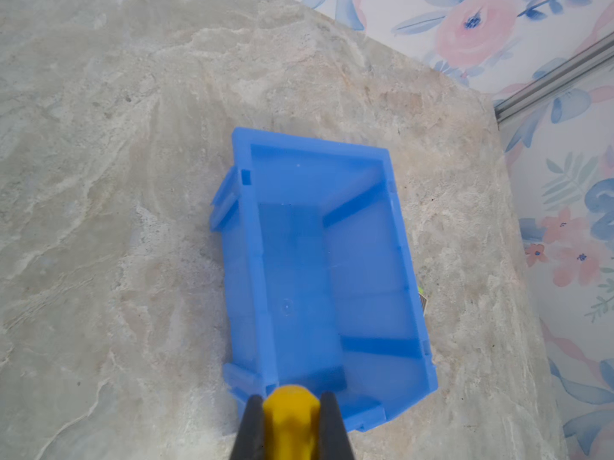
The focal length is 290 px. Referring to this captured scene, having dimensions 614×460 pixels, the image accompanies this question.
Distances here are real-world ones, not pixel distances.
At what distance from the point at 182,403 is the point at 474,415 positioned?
0.40 metres

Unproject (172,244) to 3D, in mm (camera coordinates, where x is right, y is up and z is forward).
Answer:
(-130, -14, 268)

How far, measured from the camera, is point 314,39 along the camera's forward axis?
1.443 ft

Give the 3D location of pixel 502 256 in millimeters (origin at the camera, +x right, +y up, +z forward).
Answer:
(354, -46, 548)

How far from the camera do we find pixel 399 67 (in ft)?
1.75

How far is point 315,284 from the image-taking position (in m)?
0.33

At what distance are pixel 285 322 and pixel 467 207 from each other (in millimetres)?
401

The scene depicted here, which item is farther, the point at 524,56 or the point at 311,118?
the point at 524,56

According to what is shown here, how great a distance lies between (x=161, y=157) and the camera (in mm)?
284

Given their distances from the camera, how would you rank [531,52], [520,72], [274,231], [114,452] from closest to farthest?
[114,452], [274,231], [531,52], [520,72]

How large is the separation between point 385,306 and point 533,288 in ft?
1.80

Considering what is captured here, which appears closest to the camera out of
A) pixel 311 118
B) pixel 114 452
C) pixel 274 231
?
pixel 114 452

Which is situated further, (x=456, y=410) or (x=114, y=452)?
(x=456, y=410)

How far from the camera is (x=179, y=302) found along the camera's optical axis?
0.846 feet

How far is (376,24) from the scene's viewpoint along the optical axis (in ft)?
1.67

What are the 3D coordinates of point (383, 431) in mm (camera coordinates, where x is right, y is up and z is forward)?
(88, -220, 333)

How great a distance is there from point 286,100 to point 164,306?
27.9cm

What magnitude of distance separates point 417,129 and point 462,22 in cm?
18.5

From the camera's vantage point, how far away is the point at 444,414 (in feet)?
1.27

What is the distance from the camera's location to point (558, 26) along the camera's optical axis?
55.1cm

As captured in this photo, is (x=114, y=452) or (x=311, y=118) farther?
(x=311, y=118)

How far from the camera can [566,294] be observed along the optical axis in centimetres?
59.3

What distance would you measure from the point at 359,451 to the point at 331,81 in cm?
45.0
